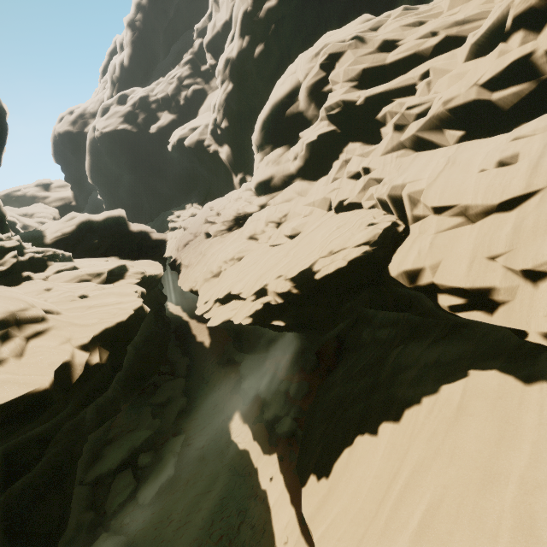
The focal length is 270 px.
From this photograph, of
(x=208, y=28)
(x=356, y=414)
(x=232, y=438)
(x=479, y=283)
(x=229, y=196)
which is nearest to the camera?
(x=479, y=283)

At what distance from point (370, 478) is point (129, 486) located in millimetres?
15696

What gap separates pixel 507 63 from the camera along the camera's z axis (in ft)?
35.4

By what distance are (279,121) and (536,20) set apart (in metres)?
17.6

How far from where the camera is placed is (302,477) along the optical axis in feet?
37.0

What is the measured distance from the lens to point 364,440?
1003 centimetres

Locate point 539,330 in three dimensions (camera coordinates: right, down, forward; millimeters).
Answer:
(6054, 1292, 6219)

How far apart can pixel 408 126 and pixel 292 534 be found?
21.6 metres

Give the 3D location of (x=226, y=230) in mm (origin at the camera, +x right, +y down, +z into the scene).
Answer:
(-4646, -4305, 27281)

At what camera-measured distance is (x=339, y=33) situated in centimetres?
2092

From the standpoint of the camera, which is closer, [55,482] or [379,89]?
[55,482]

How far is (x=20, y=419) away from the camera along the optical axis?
5.46 m

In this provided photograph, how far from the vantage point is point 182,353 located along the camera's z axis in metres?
31.9

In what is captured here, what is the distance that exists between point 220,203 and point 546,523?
30.5 meters

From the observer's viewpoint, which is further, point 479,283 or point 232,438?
point 232,438

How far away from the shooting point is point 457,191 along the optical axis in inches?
383

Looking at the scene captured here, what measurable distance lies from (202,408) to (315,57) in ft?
96.3

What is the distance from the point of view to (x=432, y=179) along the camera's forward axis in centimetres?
1117

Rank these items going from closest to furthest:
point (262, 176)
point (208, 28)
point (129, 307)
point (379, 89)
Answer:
point (129, 307) → point (379, 89) → point (262, 176) → point (208, 28)

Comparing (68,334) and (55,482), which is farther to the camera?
(55,482)

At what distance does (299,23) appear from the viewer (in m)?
32.8

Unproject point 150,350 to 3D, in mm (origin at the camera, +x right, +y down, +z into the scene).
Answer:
(-9592, 6050, 21391)

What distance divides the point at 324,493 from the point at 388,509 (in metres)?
3.27
